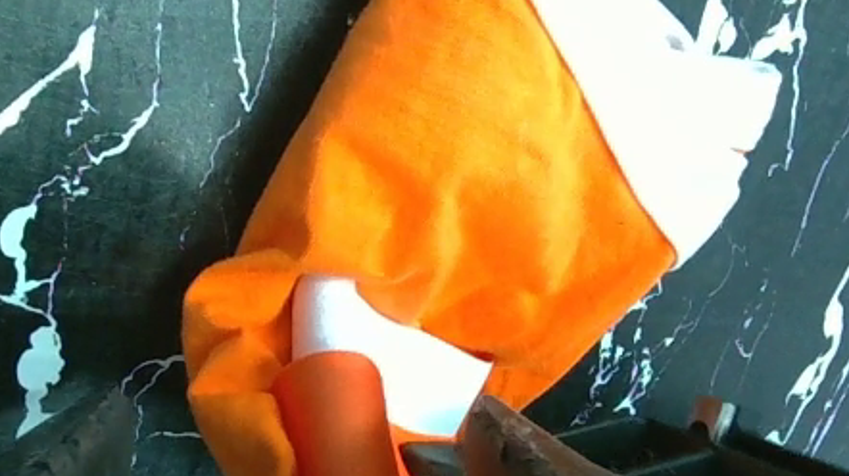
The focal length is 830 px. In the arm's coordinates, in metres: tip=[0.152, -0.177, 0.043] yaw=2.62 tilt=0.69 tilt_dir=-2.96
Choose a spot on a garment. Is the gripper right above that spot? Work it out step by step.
Garment: at (506, 177)
Spot straight below the gripper: (294, 409)
Error right in the picture ≈ 0.045 m
Error up in the picture ≈ 0.036 m
Picture right, in the arm's axes = (cos(yaw), sin(yaw)) = (cos(2.62), sin(2.62)) = (-0.867, 0.498)
Picture up, in the arm's axes = (-sin(yaw), cos(yaw)) = (-0.498, -0.867)
Move = error right × picture right + error up × picture up = 0.045 × (-0.867, 0.498) + 0.036 × (-0.498, -0.867) = (-0.057, -0.009) m
New position = tip + move = (0.152, -0.177) + (-0.057, -0.009) = (0.095, -0.186) m
Length of the move = √((-0.057)² + (-0.009)²) = 0.058 m
Lined up (within 0.02 m)? 0.058 ≥ 0.02, so no
